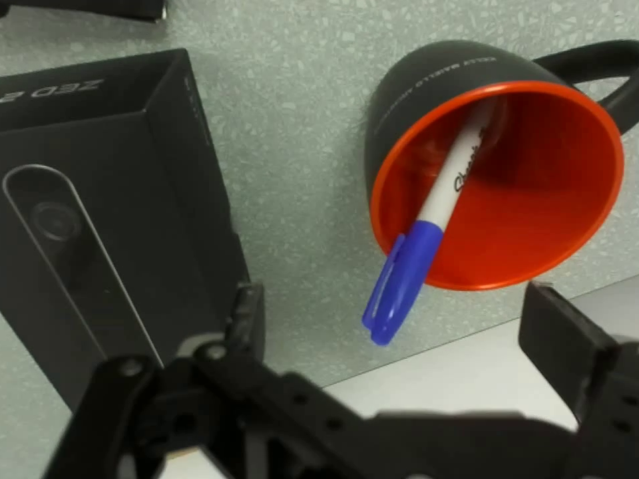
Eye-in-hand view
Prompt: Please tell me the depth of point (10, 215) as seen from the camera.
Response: Roughly 19.1 centimeters.

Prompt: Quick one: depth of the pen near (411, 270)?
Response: The camera is 18.1 centimeters from the pen near (411, 270).

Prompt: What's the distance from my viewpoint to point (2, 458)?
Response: Its depth is about 44.3 centimeters.

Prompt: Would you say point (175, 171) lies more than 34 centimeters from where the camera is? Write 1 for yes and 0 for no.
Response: 0

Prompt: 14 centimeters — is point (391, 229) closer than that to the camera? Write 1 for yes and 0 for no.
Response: 0

